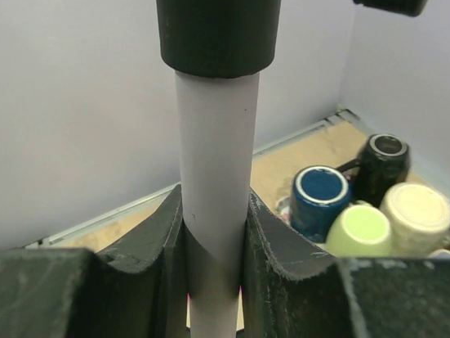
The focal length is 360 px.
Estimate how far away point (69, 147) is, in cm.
55.0
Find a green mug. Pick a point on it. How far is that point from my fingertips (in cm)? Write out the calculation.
Where the fingertips would meet: pixel (213, 209), depth ≈ 14.8 cm
Green mug: pixel (359, 236), depth ≈ 42.2 cm
Ahead = object depth − fingertip depth = 42.2 − 14.8 = 27.4 cm
Right of the fingertips ≈ 17.1 cm
Down from the fingertips ≈ 8.1 cm
Straight-line distance = √(ahead² + right² + down²) = √(27.4² + 17.1² + 8.1²) = 33.3 cm
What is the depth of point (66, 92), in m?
0.496
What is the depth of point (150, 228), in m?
0.093
